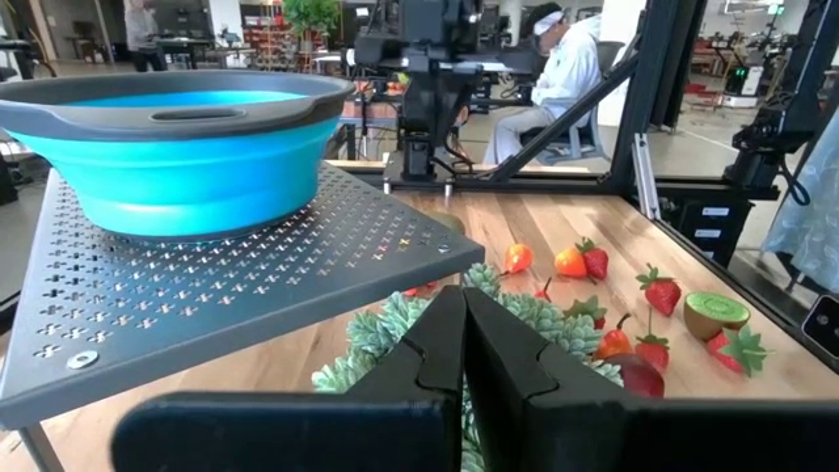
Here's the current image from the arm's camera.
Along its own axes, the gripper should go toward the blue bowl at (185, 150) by 124 millimetres to the left and 27 millimetres up.
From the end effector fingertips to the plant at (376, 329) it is 118 millimetres.
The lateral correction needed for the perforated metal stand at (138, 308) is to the left.
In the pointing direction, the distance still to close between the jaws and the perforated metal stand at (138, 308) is 77 millimetres.
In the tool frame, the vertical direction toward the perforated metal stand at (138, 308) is down.
